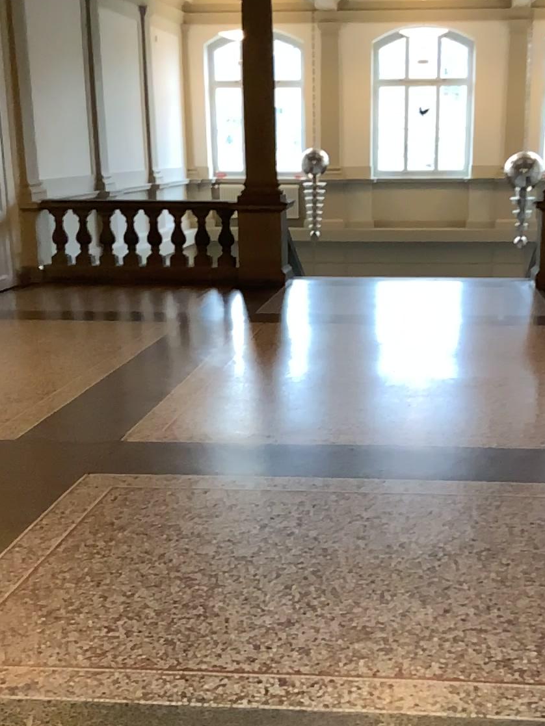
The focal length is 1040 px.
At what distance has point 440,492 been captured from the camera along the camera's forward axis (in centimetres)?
449

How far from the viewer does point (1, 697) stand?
2.91 meters

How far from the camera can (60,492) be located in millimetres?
4584

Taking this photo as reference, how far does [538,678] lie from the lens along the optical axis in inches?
115

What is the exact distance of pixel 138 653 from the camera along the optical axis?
315cm

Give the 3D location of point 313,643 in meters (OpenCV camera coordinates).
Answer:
(0.13, 0.88, 3.18)

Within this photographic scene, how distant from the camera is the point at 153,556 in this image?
3.89 metres

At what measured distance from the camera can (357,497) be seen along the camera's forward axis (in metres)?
4.47

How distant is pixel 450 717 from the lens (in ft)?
8.96

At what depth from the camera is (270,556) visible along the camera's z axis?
387cm
